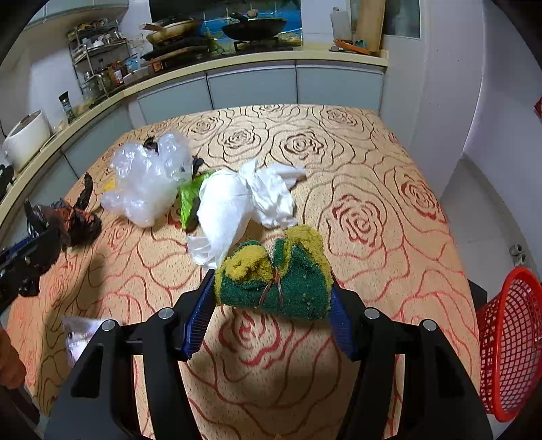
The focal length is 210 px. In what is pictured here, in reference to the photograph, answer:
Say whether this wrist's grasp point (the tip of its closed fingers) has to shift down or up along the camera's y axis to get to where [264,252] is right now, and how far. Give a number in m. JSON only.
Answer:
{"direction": "up", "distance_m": 0.022}

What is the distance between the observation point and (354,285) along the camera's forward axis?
0.140 metres

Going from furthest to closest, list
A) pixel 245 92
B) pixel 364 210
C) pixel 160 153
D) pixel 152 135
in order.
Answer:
pixel 245 92 → pixel 152 135 → pixel 364 210 → pixel 160 153

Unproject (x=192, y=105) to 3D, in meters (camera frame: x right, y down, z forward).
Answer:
(-0.332, -0.507, 0.761)

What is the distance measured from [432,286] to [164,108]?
3.428ft

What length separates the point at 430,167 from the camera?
0.643 m

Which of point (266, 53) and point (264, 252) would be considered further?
point (266, 53)

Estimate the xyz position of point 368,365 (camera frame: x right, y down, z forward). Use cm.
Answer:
(3.1, 4.5, 4.8)

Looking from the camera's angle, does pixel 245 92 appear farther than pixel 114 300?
Yes

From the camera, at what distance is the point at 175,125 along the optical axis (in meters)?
0.391

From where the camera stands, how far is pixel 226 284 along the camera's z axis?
0.101 m

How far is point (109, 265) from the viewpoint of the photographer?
0.554ft

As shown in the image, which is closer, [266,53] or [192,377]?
[192,377]

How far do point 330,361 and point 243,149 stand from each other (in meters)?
0.266

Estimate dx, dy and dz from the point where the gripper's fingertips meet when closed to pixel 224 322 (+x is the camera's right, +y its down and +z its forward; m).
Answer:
(-0.033, 0.034, 0.002)

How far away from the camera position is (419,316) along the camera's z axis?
0.373 feet

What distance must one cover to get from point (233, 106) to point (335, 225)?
80.3cm

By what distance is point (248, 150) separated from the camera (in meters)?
0.273

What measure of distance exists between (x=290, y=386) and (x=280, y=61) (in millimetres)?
892

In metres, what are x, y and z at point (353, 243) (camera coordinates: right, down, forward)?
(0.070, 0.018, 0.163)

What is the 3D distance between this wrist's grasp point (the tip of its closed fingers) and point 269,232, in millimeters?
57

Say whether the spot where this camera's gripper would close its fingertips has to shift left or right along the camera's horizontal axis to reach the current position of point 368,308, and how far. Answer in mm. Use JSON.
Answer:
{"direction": "right", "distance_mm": 42}

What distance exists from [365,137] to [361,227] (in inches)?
7.21

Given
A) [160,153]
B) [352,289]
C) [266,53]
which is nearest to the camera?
[352,289]

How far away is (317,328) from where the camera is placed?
0.404ft

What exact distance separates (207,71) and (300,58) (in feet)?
1.217

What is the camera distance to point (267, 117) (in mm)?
352
